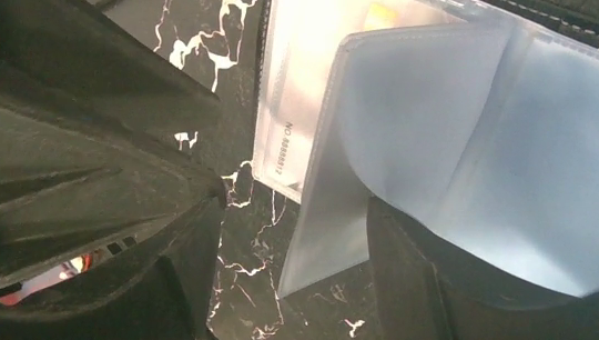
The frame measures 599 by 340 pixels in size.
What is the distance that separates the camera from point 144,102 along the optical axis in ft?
0.573

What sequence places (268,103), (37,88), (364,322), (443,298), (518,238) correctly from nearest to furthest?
(443,298), (37,88), (518,238), (268,103), (364,322)

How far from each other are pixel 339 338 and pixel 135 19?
0.200m

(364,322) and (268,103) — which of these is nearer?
(268,103)

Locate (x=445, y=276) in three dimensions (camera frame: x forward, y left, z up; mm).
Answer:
(82, -25, -18)

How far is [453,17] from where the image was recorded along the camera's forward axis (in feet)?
0.425

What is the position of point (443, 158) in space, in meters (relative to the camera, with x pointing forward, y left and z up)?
(0.142, -0.042, 0.004)

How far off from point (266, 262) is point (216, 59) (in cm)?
11.2

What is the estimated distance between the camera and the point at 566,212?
0.427 ft

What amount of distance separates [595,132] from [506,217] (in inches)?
1.45

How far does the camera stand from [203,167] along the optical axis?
0.486 ft

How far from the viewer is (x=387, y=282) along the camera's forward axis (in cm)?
11.5

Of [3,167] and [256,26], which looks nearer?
[3,167]

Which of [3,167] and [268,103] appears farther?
[268,103]

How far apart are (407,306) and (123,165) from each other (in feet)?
0.275

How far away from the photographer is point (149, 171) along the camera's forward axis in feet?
0.446

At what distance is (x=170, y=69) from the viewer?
17.5 centimetres

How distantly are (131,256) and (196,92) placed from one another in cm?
9.7

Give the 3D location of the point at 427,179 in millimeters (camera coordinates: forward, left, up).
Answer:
(145, -38, -3)

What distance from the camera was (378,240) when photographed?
127mm

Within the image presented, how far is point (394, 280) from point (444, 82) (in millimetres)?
51

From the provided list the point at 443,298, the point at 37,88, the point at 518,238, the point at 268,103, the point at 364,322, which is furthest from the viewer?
the point at 364,322

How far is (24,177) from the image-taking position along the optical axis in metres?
0.129
